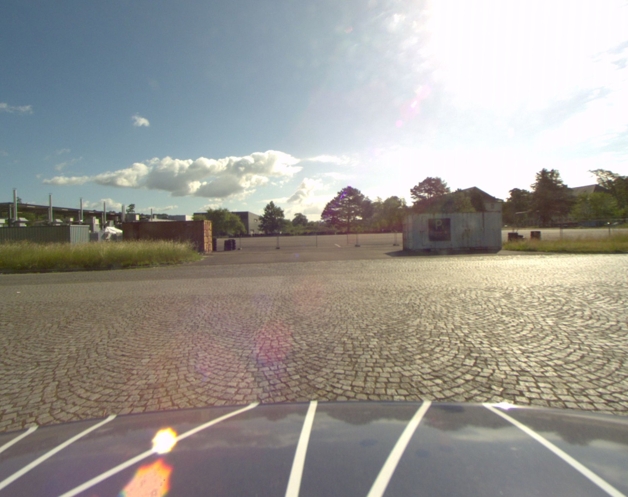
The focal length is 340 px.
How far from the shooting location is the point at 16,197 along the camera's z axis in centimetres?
5042

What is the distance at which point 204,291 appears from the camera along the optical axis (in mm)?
9928

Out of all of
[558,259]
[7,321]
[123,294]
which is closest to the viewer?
[7,321]

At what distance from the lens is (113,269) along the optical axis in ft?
57.3

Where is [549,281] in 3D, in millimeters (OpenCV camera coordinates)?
(6835, 920, 9778)

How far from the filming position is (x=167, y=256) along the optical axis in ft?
63.8

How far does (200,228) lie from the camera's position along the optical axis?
2521 centimetres

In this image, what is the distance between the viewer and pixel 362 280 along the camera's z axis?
11026mm

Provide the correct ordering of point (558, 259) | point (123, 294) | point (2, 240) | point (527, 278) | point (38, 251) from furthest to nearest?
point (2, 240)
point (38, 251)
point (558, 259)
point (527, 278)
point (123, 294)

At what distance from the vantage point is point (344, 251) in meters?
26.1

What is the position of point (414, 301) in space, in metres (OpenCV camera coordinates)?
(2.29, 1.18, 7.66)

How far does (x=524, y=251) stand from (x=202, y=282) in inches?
764

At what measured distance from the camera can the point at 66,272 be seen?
56.5ft

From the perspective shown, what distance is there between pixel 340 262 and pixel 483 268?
7.19 m

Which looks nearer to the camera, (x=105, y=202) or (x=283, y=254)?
(x=283, y=254)

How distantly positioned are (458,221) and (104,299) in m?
20.5

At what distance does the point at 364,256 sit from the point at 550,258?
9822mm

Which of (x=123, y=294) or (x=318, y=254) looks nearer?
(x=123, y=294)

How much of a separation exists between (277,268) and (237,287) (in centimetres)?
565

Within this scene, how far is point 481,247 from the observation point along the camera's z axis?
73.9ft

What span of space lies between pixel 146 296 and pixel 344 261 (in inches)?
434

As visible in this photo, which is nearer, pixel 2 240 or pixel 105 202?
pixel 2 240

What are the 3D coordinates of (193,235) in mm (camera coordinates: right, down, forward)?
(-9075, -994, 25267)
